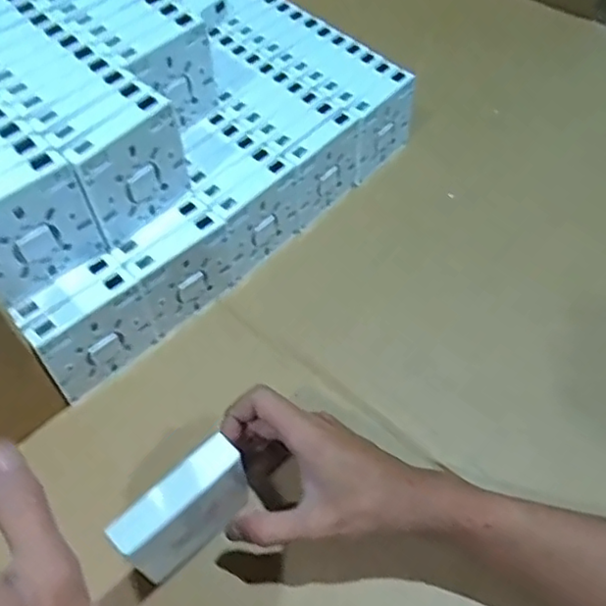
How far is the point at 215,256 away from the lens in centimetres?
50.9

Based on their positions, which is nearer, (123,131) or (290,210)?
(123,131)

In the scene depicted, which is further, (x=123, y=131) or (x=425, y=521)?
(x=123, y=131)

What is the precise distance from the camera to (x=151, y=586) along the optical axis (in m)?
0.405

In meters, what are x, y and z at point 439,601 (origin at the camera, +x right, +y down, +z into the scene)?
(0.090, 0.196, 0.401)

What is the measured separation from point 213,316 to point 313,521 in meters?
0.224

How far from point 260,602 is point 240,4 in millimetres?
588

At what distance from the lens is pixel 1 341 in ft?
1.248

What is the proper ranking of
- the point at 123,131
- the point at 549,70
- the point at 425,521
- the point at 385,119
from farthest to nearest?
1. the point at 549,70
2. the point at 385,119
3. the point at 123,131
4. the point at 425,521

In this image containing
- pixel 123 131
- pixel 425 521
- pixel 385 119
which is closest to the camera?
pixel 425 521

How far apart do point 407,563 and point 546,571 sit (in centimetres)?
9.1

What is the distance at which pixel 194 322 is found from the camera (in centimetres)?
53.0

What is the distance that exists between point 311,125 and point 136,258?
0.206 meters

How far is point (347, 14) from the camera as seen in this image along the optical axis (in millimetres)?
1031

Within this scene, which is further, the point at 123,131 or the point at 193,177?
the point at 193,177

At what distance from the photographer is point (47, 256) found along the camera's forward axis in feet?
1.436

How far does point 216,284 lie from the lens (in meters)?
0.539

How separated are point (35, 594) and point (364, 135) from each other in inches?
18.75

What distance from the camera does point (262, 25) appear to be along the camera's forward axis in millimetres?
652

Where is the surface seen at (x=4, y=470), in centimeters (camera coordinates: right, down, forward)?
(-12.4, 6.9, 25.2)

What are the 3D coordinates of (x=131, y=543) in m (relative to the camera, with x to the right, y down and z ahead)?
(-0.095, 0.134, 0.340)

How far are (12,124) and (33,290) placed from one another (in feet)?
0.385

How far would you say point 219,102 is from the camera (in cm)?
57.2
